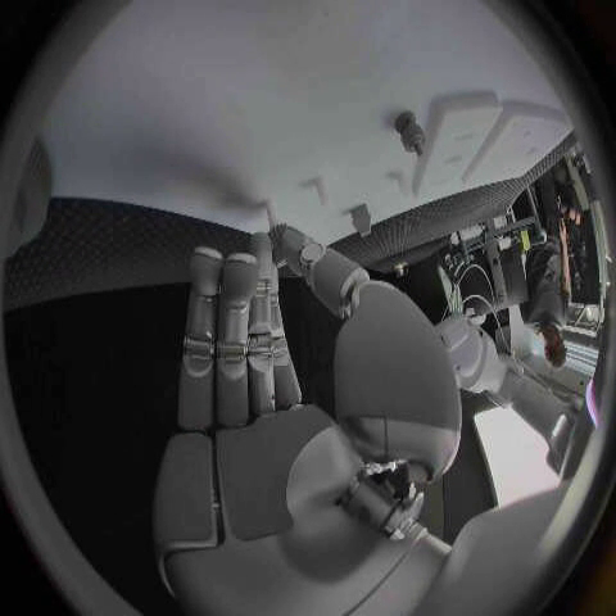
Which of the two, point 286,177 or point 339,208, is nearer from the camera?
point 286,177

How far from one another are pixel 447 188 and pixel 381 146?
0.14 metres

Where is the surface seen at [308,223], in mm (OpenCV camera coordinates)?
(6, -71, 175)

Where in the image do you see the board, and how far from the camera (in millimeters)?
(295, 117), 61 millimeters

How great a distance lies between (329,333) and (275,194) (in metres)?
1.18

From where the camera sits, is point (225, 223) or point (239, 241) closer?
point (225, 223)

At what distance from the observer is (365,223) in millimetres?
163

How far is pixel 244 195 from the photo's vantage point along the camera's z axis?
10.3cm

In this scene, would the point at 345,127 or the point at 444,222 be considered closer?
the point at 345,127

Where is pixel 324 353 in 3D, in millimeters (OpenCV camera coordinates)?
(139, 242, 1131)

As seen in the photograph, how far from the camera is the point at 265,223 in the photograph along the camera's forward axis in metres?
0.15

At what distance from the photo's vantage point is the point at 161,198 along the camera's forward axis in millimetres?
71

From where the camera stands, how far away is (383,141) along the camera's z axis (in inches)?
3.28

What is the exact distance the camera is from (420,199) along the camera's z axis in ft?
0.58

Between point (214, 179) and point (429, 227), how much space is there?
1.436 ft

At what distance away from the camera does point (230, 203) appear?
10.5cm

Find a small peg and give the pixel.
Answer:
(411, 127)

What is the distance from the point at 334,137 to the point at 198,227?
11.0 cm

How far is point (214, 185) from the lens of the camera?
0.08 metres
